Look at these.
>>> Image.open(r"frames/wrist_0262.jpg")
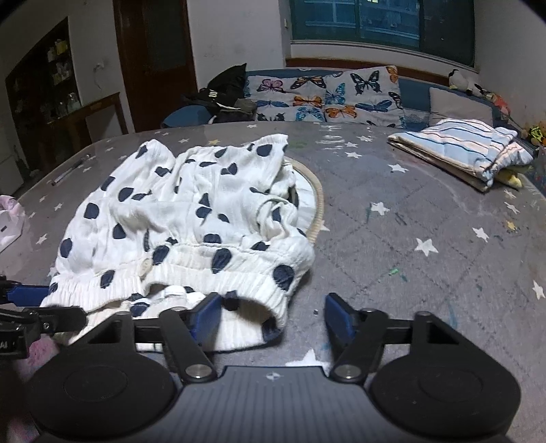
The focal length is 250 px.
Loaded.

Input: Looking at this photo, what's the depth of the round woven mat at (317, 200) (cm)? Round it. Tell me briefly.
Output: About 27 cm.
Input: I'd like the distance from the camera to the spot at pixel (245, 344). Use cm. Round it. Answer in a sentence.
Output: It's roughly 14 cm from the lens.
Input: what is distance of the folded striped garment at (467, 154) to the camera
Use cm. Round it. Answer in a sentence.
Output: That's 29 cm.
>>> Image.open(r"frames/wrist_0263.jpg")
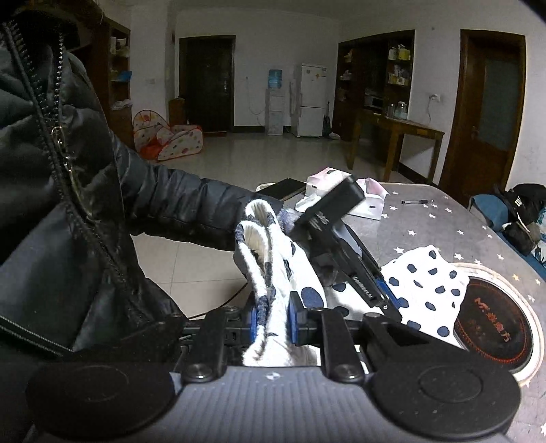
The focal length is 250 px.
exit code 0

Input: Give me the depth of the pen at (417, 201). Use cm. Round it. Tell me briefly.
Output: Estimated at 69 cm.
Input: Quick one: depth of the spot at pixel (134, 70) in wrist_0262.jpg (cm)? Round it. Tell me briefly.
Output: Maybe 186 cm.
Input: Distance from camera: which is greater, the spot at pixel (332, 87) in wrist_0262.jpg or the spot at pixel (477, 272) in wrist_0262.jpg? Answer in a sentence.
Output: That's the spot at pixel (332, 87) in wrist_0262.jpg.
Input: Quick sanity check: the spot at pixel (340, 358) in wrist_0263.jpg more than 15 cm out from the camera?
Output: No
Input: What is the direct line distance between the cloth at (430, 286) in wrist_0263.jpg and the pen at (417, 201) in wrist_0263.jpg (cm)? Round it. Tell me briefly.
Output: Estimated: 41 cm.
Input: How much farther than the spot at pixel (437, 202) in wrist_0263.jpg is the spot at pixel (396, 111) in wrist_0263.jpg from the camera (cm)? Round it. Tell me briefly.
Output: Close to 184 cm.
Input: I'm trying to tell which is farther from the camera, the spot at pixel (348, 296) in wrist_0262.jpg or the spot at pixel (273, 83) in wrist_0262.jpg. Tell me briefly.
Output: Looks like the spot at pixel (273, 83) in wrist_0262.jpg.
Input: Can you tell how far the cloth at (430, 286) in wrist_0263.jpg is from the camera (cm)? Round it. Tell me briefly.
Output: Close to 37 cm.
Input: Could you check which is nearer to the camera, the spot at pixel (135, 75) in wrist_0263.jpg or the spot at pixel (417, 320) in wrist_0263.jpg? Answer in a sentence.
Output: The nearer one is the spot at pixel (417, 320) in wrist_0263.jpg.
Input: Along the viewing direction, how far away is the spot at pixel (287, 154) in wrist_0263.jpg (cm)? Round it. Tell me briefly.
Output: About 335 cm.
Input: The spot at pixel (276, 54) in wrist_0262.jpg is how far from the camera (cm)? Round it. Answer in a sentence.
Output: The depth is 164 cm.
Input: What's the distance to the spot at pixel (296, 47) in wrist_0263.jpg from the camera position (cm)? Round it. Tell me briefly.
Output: Roughly 376 cm from the viewpoint.
